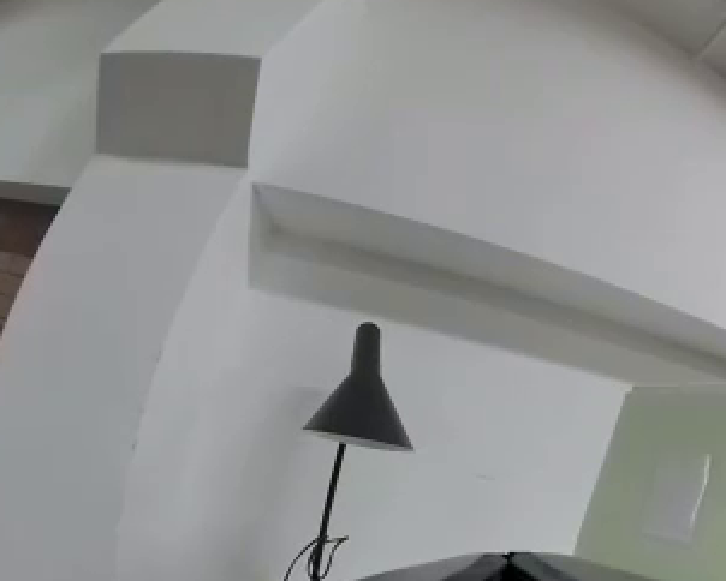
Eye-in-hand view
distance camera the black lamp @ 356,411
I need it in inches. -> 17.1 in
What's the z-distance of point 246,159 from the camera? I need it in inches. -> 29.9 in
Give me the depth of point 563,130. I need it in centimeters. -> 88.0 cm
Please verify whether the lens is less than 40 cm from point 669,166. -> no
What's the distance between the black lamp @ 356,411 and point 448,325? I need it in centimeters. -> 42.8 cm
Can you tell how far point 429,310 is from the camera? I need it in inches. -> 32.4 in
